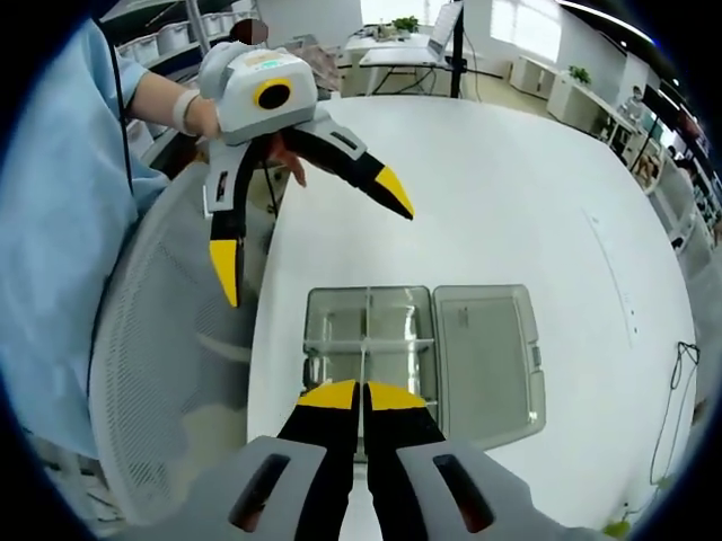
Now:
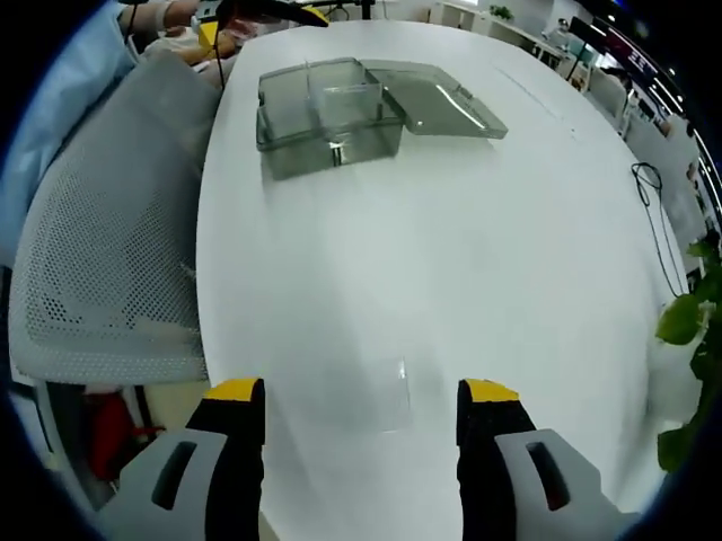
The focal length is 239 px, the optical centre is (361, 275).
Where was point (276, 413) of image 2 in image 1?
out of view
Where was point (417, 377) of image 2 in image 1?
out of view
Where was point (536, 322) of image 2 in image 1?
out of view
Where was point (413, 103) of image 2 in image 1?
[466, 392]
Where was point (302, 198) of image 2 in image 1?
hidden
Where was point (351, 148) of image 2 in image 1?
hidden
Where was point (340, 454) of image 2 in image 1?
out of view
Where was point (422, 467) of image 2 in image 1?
out of view
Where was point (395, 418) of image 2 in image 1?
out of view
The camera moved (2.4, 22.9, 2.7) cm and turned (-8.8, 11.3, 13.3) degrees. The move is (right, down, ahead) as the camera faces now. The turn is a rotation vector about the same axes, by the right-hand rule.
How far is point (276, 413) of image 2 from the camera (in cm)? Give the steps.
Same point in image 1: out of view, so can't triangulate
Estimated depth ≈ 12.8 cm
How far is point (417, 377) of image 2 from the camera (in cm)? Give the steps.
Same point in image 1: out of view, so can't triangulate
Estimated depth ≈ 13.7 cm
